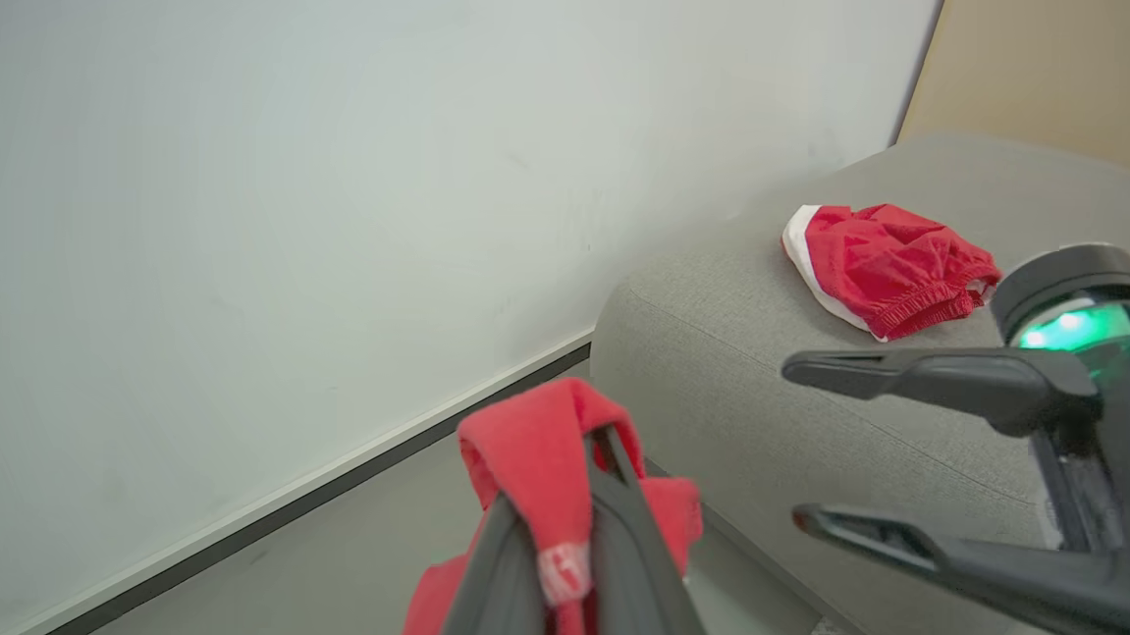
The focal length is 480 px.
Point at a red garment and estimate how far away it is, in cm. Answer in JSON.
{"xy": [894, 273], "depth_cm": 45.7}
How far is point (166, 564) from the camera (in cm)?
65.5
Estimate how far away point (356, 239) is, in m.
0.619
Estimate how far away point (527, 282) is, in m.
0.831
